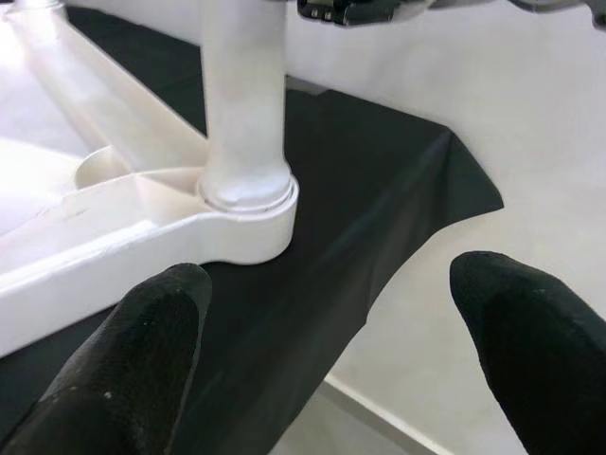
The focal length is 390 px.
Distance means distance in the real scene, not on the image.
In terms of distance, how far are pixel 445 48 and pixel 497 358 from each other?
1.225ft

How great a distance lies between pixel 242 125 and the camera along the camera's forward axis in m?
0.223

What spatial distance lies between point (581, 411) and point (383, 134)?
0.362 meters

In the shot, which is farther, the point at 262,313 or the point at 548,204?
the point at 548,204

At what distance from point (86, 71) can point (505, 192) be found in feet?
1.499

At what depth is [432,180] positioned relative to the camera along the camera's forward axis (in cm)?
38.6

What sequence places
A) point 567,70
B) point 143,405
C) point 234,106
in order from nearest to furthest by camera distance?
point 143,405
point 234,106
point 567,70

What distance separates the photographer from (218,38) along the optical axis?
0.659 feet

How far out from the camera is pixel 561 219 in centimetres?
38.9

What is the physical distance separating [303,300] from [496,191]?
11.04 inches

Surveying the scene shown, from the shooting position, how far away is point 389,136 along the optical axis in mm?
397

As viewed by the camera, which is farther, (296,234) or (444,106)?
(444,106)

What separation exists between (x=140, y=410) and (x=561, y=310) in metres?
0.074

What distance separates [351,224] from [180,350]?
224mm

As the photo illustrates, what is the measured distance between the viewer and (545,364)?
0.225 ft

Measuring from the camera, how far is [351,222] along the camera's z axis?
0.293 m

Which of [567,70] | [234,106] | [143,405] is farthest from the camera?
[567,70]

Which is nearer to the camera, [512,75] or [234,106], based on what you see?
[234,106]

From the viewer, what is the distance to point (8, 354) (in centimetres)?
19.4

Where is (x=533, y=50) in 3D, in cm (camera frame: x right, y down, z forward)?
(20.0, -15.6, 33.5)

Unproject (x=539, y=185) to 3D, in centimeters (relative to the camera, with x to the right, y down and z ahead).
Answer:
(23.7, -4.3, 38.7)

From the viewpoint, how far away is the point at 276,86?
0.719 feet

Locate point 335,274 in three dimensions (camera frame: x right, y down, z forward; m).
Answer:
(0.021, 0.032, 0.268)
